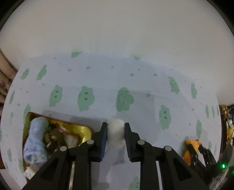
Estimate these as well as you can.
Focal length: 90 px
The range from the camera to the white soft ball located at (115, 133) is 107 mm.
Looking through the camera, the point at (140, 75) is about 253 mm away.
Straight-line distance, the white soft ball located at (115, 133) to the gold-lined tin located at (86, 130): 61 mm.
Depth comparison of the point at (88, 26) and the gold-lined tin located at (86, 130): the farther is the point at (88, 26).
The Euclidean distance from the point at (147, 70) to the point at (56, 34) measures 326 mm.
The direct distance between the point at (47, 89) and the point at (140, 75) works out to 287 mm.
